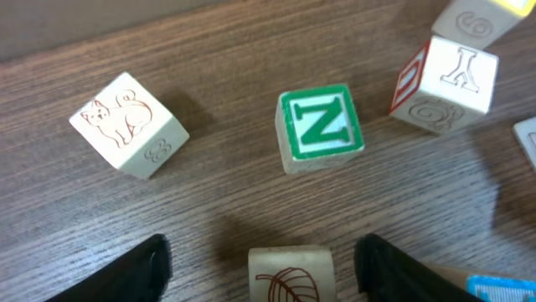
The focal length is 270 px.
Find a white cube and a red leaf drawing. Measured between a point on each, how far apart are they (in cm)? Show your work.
White cube: pixel (127, 125), depth ≈ 10.9 cm
Red leaf drawing: pixel (293, 285), depth ≈ 9.5 cm
Difference in the image plane ≈ 8.7 cm
Depth difference = 10.9 - 9.5 = 1.4 cm
Straight-line distance = sqrt(difference in the image plane^2 + depth difference^2) = sqrt(8.7^2 + 1.4^2) = 8.8 cm
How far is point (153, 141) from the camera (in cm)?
11.3
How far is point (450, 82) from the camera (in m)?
0.117
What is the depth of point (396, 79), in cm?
15.2
